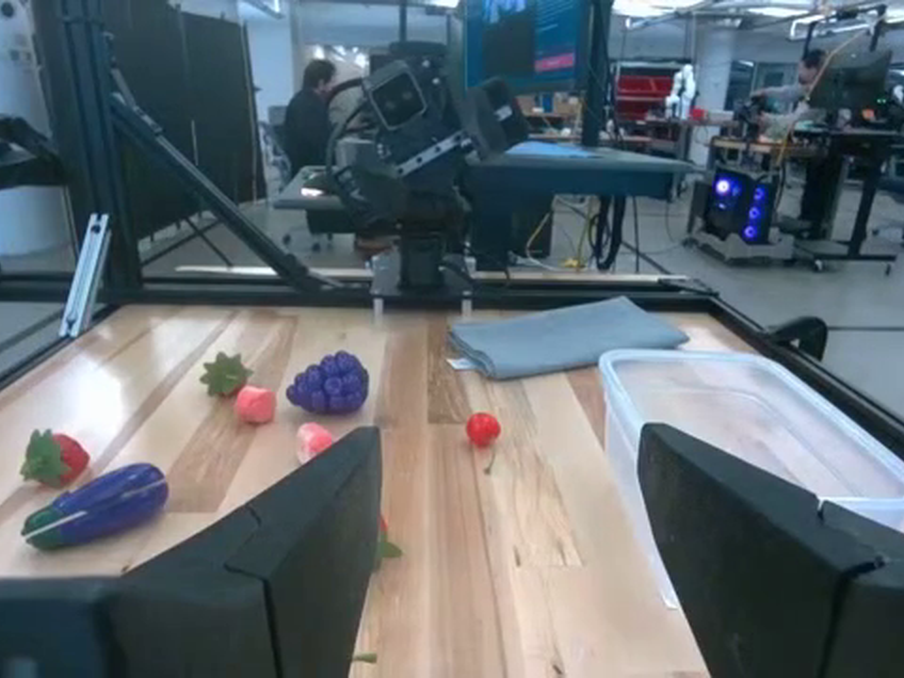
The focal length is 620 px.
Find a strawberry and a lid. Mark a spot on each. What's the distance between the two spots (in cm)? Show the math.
Strawberry: pixel (57, 458), depth ~ 39.0 cm
Lid: pixel (822, 443), depth ~ 35.8 cm
Gap across the image ~ 47.0 cm
Depth gap = 39.0 - 35.8 = 3.2 cm
Distance = sqrt(gap across the image**2 + depth gap**2) = sqrt(47.0**2 + 3.2**2) = 47.1 cm
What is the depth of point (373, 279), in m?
0.79
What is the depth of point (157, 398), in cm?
52.1
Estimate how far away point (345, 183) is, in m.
0.57
